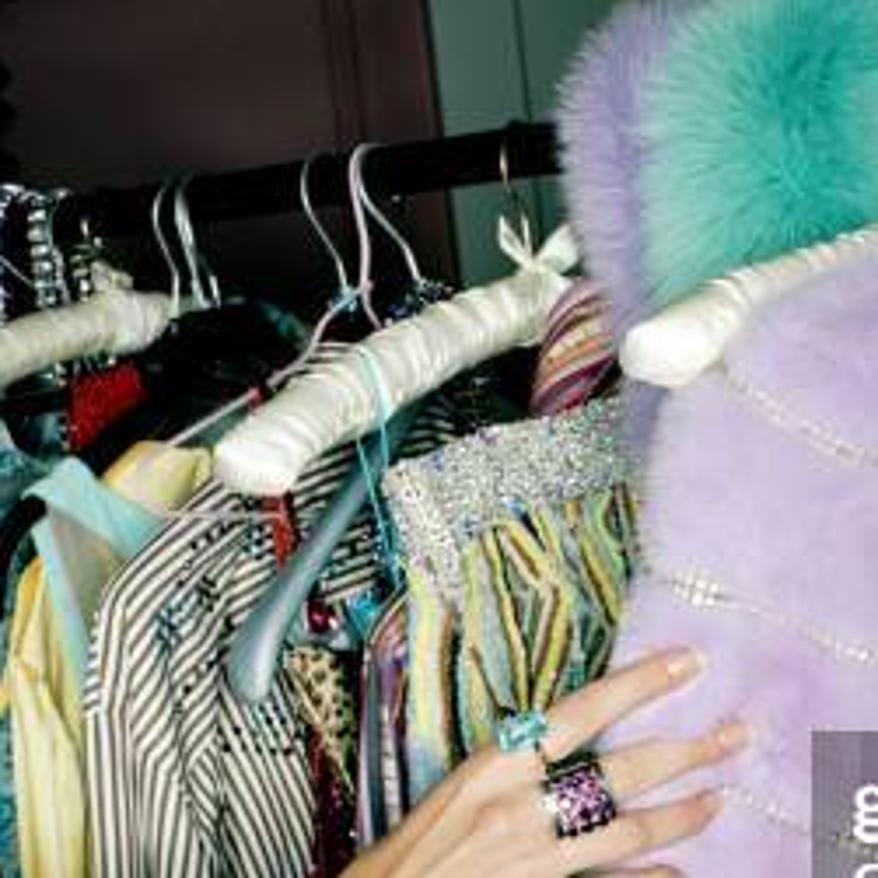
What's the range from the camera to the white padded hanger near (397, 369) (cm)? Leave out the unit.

87.9

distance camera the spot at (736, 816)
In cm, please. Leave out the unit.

77.5

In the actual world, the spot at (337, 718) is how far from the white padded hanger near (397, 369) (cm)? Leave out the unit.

18.8

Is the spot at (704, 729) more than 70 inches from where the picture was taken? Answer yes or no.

no

